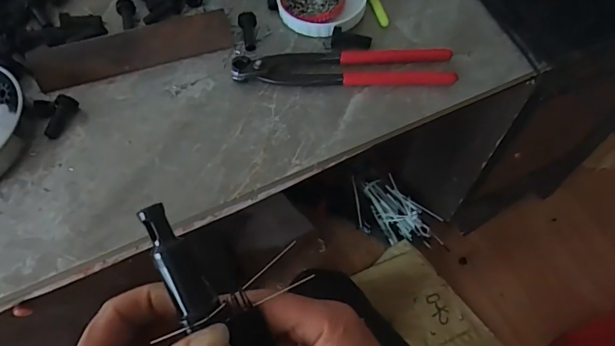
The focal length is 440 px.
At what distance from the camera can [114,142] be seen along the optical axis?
37.7 cm

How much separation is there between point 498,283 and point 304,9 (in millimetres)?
928

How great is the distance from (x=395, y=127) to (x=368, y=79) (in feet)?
0.178

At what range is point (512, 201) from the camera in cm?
109.3

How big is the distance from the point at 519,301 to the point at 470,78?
2.866 feet

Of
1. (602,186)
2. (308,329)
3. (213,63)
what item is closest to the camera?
(308,329)

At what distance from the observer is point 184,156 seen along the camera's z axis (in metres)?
0.365

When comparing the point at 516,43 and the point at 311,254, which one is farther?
the point at 311,254

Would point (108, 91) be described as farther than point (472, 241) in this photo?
No

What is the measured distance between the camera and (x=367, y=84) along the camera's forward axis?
0.397 meters

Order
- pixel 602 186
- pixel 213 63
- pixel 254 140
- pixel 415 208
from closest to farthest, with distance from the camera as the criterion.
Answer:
pixel 254 140 < pixel 213 63 < pixel 415 208 < pixel 602 186

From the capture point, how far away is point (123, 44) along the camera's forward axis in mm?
410

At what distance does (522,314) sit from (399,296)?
30.5 cm

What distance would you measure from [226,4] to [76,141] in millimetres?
210

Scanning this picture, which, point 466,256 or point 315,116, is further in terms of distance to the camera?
point 466,256

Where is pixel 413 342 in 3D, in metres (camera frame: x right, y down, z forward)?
(0.253, 0.405, 1.042)

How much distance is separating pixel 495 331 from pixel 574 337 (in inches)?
7.41

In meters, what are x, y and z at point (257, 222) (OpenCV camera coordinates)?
(-0.133, 0.132, 1.151)

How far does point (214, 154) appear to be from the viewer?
36.5cm

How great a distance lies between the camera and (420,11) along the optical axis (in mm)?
442

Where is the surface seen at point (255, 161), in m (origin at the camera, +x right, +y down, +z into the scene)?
(-0.043, -0.010, 0.361)

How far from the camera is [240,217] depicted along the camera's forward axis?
1126mm

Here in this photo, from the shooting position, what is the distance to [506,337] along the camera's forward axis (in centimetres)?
107.6
